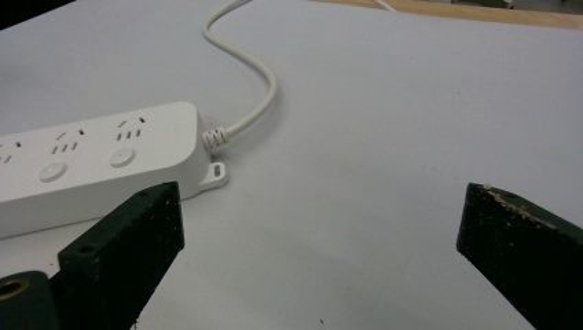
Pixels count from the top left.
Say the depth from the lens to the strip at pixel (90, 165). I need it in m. About 0.179 m
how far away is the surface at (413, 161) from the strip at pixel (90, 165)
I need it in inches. About 8.0 in
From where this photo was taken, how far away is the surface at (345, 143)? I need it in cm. About 21.3 cm
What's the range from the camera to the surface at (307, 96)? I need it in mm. About 254 mm
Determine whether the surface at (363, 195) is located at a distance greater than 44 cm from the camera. No
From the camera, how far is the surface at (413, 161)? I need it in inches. About 7.7 in
